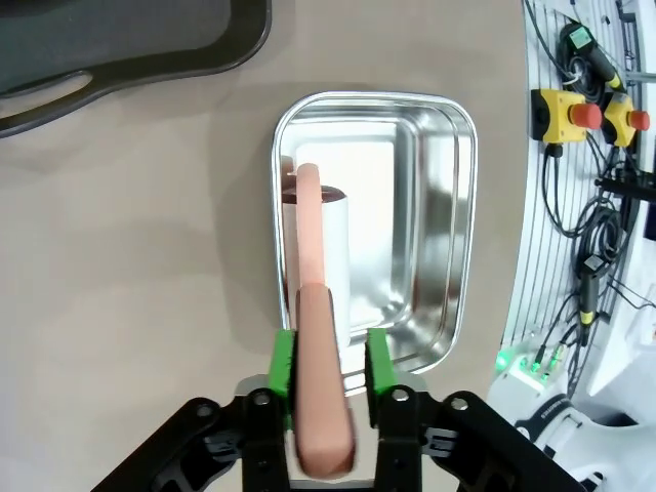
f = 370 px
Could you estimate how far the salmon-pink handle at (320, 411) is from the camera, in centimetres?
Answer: 10.6 centimetres
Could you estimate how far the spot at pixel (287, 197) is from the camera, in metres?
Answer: 0.197 metres
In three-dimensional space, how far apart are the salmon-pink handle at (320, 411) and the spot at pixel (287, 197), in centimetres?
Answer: 12.1 centimetres
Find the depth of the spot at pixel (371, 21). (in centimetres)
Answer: 21.9 centimetres
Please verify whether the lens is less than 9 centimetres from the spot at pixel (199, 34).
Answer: no
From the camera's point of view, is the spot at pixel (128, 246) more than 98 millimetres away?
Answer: yes
